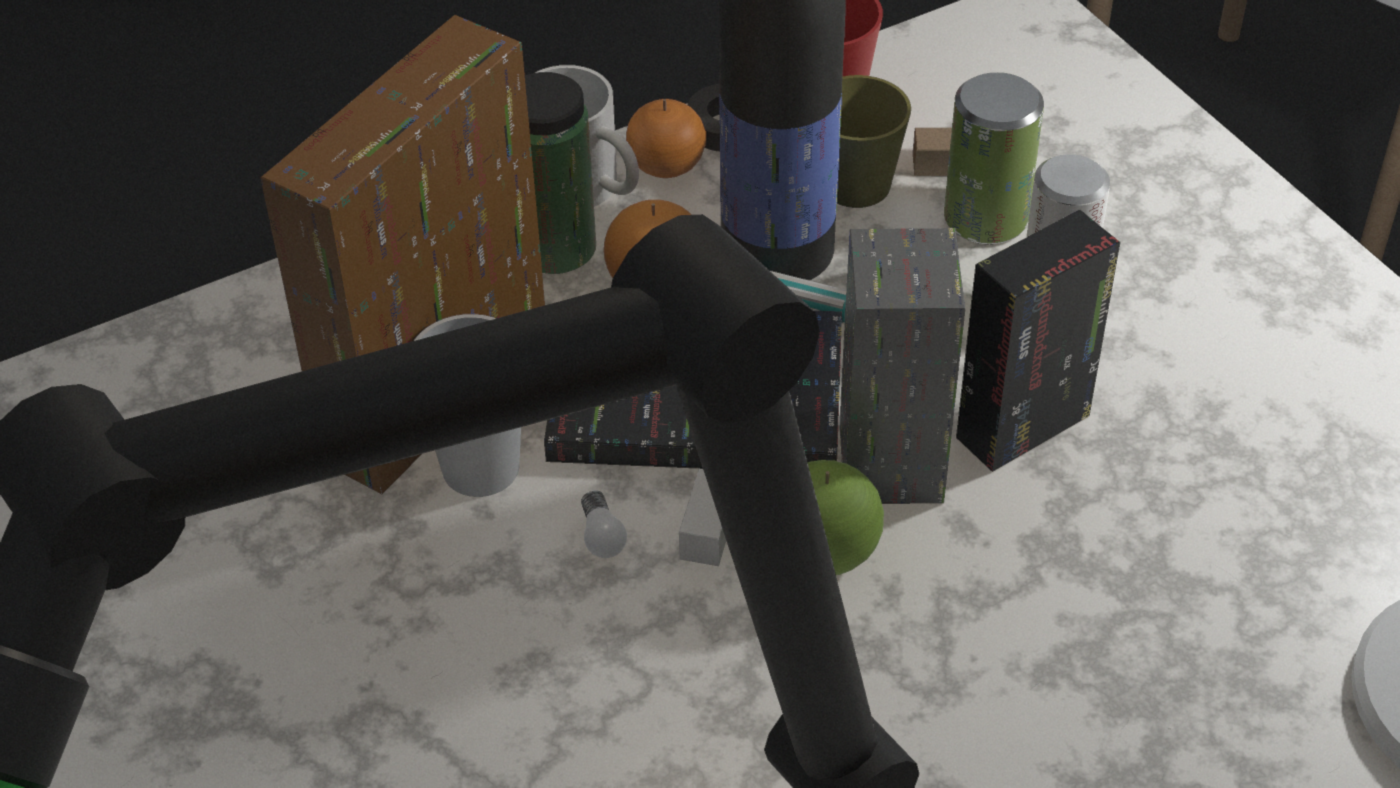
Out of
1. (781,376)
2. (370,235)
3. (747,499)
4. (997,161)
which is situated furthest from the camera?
(997,161)

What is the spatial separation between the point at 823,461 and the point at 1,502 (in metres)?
0.57

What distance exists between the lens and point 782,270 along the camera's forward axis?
1.62 m

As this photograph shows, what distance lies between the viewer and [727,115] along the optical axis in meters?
1.54

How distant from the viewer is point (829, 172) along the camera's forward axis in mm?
1576

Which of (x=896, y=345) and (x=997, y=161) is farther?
(x=997, y=161)

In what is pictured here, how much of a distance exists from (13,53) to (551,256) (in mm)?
1517

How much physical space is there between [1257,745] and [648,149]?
658 millimetres

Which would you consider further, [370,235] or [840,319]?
[840,319]

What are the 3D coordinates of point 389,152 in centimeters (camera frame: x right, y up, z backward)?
(-19.3, 15.0, -133.9)

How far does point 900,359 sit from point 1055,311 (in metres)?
0.12

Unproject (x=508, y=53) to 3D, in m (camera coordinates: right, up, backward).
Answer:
(-0.125, 0.222, -1.406)

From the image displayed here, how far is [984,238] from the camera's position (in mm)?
1656

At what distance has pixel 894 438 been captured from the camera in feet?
4.72

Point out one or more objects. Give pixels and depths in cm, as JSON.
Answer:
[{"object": "jar", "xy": [561, 171], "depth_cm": 156.8}, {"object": "can", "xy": [993, 157], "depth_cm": 159.6}]

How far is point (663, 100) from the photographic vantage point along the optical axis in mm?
1682

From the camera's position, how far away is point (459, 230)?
4.735 feet

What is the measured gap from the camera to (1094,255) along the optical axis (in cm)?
140.8
